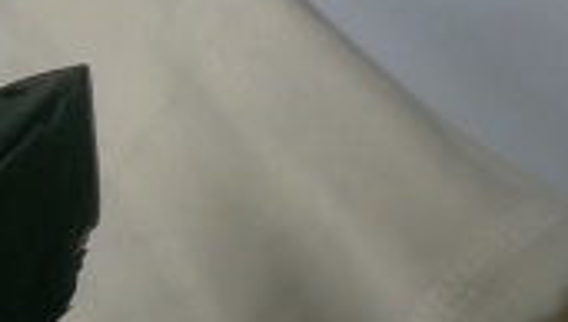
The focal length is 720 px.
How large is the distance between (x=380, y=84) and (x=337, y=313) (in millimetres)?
46

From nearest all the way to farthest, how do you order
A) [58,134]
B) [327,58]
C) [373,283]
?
[58,134], [373,283], [327,58]

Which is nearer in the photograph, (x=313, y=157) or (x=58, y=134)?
(x=58, y=134)

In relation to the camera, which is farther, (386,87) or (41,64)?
(41,64)

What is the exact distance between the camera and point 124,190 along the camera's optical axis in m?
0.147

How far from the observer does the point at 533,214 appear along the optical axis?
0.127 meters

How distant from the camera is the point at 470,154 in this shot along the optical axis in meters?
0.134

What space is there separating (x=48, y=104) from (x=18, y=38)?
9.6 centimetres

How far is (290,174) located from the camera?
0.140m

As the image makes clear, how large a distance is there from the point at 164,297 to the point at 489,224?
0.196 feet

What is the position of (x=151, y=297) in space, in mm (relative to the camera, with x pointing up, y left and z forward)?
(-24, 24, 136)

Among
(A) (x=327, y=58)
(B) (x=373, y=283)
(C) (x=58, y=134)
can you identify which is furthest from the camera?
(A) (x=327, y=58)

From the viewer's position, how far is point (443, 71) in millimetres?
143

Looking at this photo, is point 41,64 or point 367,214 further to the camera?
point 41,64

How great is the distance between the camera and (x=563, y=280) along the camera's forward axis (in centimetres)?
12.1

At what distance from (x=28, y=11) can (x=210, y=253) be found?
0.081 meters

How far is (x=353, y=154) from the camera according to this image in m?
0.139

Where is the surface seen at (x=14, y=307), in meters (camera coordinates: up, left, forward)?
(-0.014, 0.027, 0.076)

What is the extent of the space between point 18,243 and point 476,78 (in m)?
0.095

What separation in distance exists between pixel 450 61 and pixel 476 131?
1.7cm

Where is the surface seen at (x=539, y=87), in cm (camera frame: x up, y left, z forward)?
(1.4, -5.0, 13.7)

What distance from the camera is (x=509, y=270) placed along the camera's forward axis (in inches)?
4.86

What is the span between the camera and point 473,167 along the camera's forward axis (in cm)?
13.3
